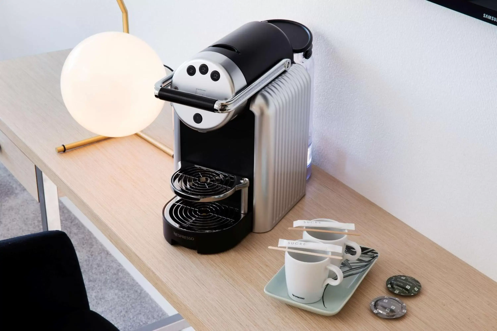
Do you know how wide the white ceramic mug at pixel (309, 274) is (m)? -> I'd say 0.094 m.
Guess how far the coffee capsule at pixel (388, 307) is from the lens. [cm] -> Roughly 122.9 cm.
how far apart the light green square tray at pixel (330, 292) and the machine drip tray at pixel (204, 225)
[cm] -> It comes to 23.3 cm.
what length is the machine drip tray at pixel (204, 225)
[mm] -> Roughly 146 mm.
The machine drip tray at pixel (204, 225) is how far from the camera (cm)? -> About 132.5 cm.
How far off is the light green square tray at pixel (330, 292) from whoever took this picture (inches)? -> I'd say 49.2 in.
